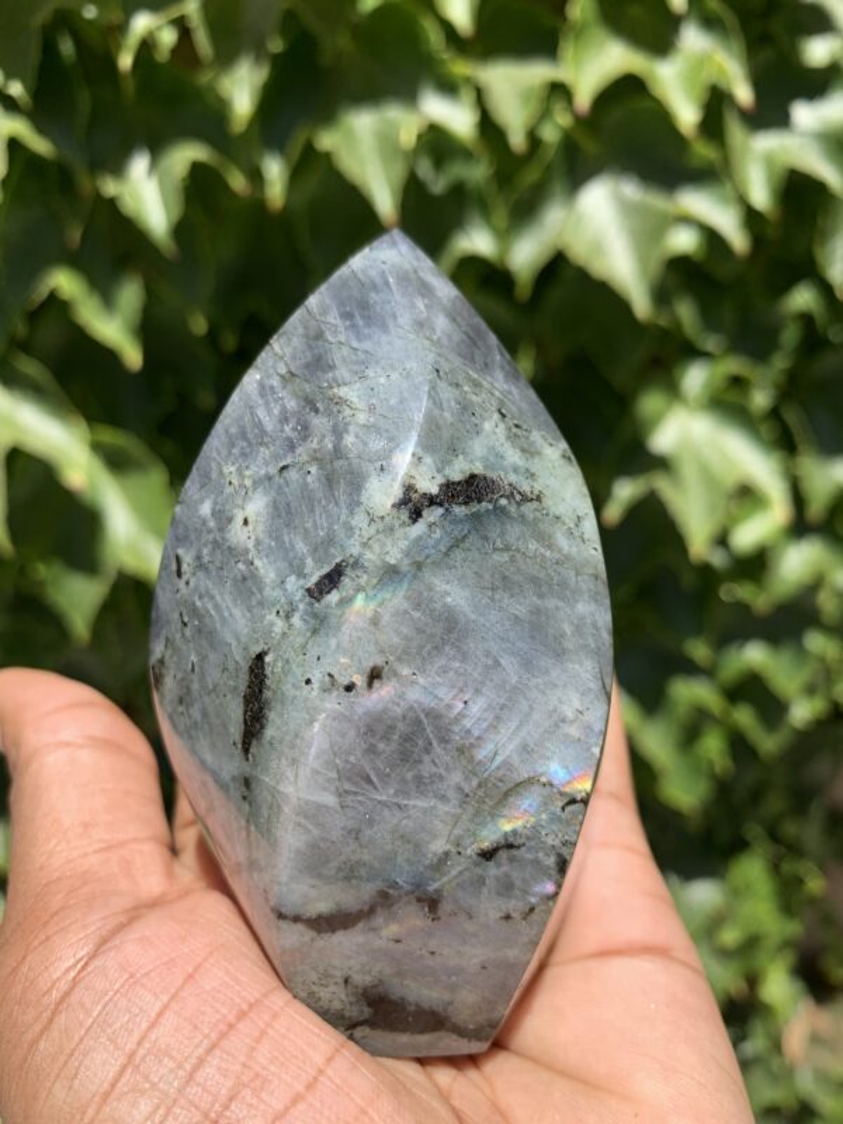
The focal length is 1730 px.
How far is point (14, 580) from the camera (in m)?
0.546
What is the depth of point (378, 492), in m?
0.415
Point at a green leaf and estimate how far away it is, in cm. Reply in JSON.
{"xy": [718, 476], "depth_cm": 57.3}
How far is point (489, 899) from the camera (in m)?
0.428
